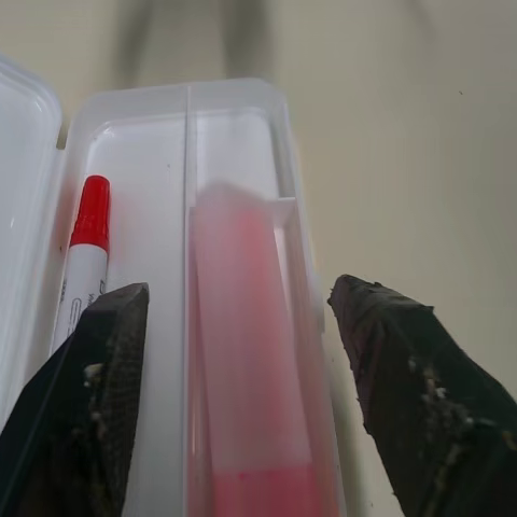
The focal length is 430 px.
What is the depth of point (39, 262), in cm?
13.9
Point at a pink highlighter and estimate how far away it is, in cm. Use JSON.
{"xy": [263, 471], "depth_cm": 10.1}
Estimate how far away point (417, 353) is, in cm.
6.7
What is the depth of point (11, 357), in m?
0.12
